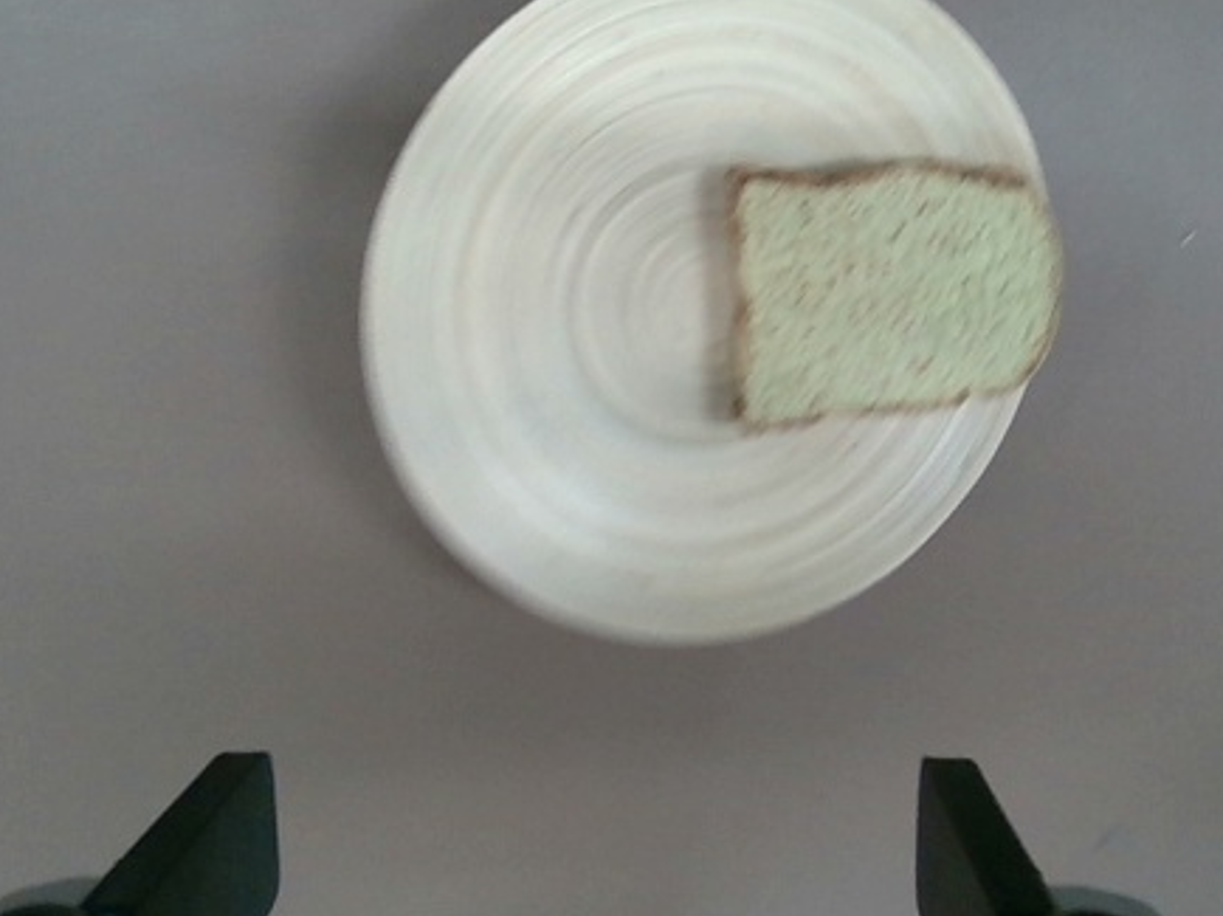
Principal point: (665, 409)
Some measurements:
### Where would the bread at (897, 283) be in the camera's coordinate system (x right, y down, z forward)? Give x, y, z in millimeters.
(102, -55, 480)

